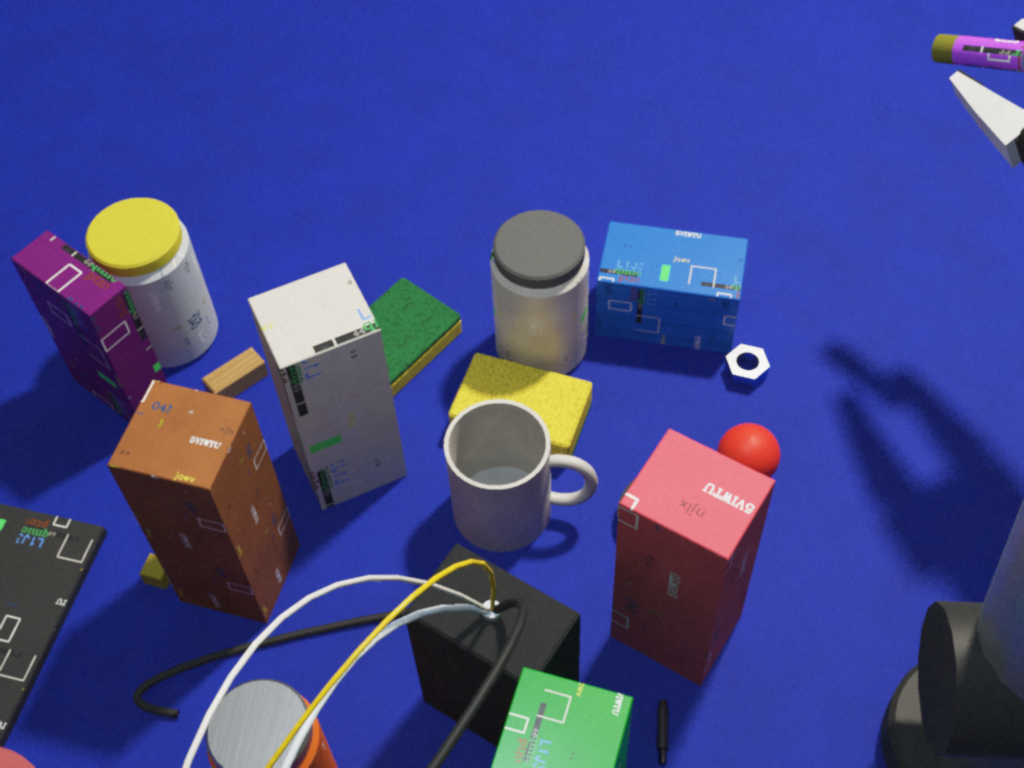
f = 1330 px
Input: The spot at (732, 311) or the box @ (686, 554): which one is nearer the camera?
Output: The box @ (686, 554).
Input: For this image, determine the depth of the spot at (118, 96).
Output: About 1369 millimetres.
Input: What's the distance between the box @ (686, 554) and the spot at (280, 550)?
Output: About 337 millimetres.
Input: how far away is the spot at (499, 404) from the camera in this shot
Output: About 1019 millimetres.
